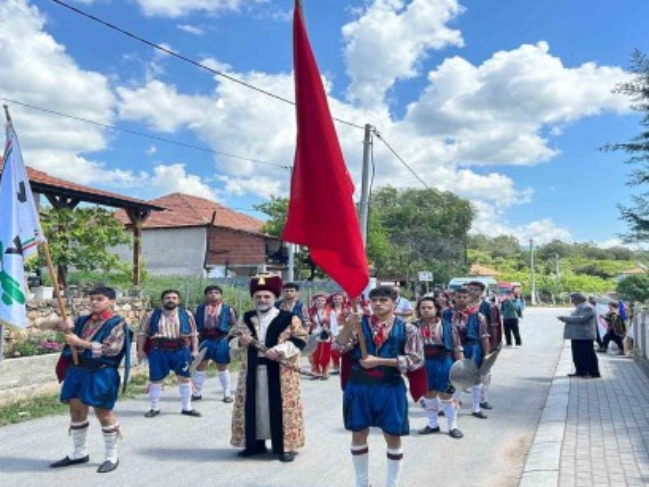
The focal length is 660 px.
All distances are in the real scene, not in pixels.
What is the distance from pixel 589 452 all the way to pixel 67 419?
245 inches

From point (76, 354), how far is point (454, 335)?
4366mm

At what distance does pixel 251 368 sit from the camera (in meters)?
6.69

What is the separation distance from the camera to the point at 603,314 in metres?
17.9

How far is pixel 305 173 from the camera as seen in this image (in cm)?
485

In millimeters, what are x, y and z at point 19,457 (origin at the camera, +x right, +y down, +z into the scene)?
(-3065, 2154, 6538)

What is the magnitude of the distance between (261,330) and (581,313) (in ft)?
26.8

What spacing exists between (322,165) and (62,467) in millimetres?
3912

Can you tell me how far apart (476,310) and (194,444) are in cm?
421

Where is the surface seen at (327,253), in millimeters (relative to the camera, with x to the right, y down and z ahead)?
(22, 70, 4843)

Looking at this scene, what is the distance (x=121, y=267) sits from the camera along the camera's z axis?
15037 mm

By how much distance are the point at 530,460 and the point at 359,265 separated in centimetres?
317

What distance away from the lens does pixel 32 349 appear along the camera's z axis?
10.7 meters

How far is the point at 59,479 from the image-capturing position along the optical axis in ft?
19.0

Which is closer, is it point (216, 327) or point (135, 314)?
point (216, 327)

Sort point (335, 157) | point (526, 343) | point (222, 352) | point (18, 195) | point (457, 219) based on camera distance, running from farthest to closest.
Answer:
point (457, 219) → point (526, 343) → point (222, 352) → point (18, 195) → point (335, 157)

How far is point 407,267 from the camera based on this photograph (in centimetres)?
5006

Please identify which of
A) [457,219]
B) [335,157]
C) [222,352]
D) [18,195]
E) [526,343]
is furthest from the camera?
[457,219]

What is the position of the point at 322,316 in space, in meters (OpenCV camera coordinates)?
(-0.04, 1.55, 14.05)

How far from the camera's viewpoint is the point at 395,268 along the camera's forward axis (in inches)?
1949

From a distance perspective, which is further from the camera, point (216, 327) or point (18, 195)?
point (216, 327)

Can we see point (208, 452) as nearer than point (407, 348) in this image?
No

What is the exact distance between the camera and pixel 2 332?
959 centimetres
